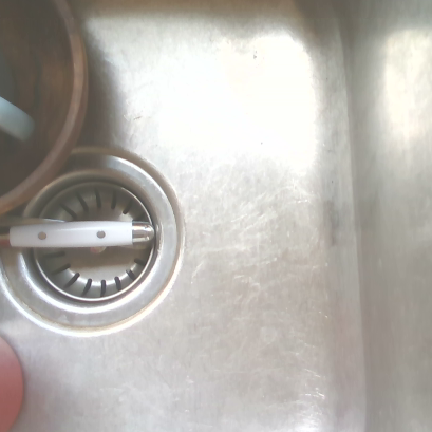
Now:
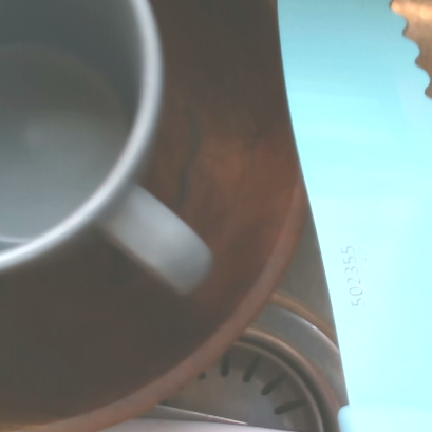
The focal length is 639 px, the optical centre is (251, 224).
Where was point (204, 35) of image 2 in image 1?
[28, 10]
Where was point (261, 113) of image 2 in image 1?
[63, 46]
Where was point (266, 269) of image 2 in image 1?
[66, 122]
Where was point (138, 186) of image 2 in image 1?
out of view
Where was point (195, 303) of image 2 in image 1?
[47, 153]
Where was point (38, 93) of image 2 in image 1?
out of view
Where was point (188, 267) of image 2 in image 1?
[11, 120]
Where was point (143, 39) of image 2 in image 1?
out of view
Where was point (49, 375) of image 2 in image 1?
out of view
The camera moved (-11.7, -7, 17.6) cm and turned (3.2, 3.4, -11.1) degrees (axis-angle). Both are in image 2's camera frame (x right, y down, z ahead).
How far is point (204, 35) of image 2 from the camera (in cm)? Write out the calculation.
Same point in image 1: (28, 10)
Lens distortion: small
Corrected for the turn = (28, 10) rotated by (-3.2, -3.4, 11.1) degrees = (32, 3)
Parallax in x = 32 - 204 = -172 px
Pixels from centre = 32 - 251 = -219 px
Depth = (focal length * move right - pixels from centre * move ahead) / parallax = (639 * (-11.7) - (-219) * 17.6) / (-172) = (-7476.3 - (-3854.4)) / (-172) = -3621.9 / (-172) = 21.1 cm
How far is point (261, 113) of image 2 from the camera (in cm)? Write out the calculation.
Same point in image 1: (63, 46)
Lens distortion: small
Corrected for the turn = (63, 46) rotated by (-3.2, -3.4, 11.1) degrees = (59, 45)
Parallax in x = 59 - 261 = -202 px
Pixels from centre = 59 - 251 = -192 px
Depth = (focal length * move right - pixels from centre * move ahead) / parallax = (639 * (-11.7) - (-192) * 17.6) / (-202) = (-7476.3 - (-3379.2)) / (-202) = -4097.1 / (-202) = 20.3 cm
